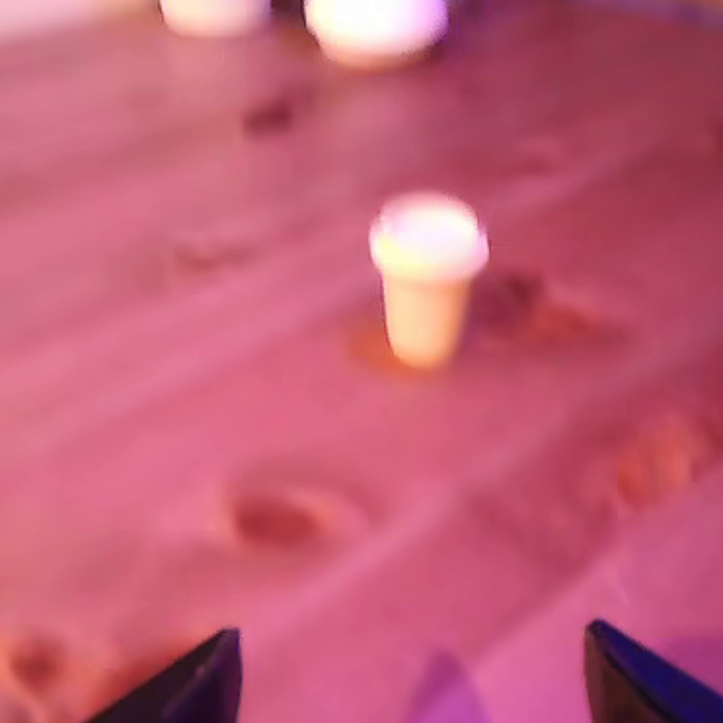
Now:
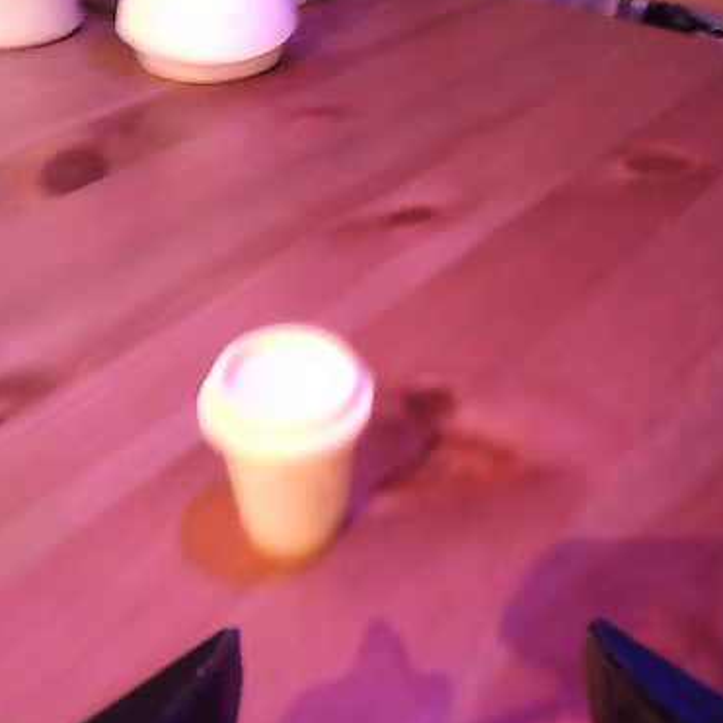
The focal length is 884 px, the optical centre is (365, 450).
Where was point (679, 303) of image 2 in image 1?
out of view
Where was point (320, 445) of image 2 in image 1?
[447, 275]
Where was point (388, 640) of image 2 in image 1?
[483, 413]
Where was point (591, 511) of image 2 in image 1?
[639, 356]
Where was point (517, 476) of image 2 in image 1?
[587, 332]
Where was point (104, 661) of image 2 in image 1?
[294, 407]
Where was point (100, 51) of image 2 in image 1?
[287, 41]
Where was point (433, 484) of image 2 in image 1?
[525, 332]
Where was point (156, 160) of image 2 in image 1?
[331, 118]
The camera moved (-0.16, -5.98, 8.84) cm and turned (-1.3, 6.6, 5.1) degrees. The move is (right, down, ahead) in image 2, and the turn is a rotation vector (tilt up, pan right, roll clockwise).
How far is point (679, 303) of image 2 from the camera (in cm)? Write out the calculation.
In image 1: out of view, so can't triangulate
Depth ≈ 28.2 cm
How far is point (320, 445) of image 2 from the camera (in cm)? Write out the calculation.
In image 1: (447, 275)
Lens distortion: small
With the camera's turn undone = (447, 275) rotated by (1.3, -6.6, -5.1) degrees = (328, 253)
Disparity in y = 253 - 445 = -192 px
Pixels from centre = 253 - 450 = -197 px
Depth = (focal length · move down - pixels from centre · move ahead) / disparity = (884 · (-5.98) - (-197) · 8.84) / (-192) = (-5286.32 - (-1741.48)) / (-192) = -3544.84 / (-192) = 18.5 cm
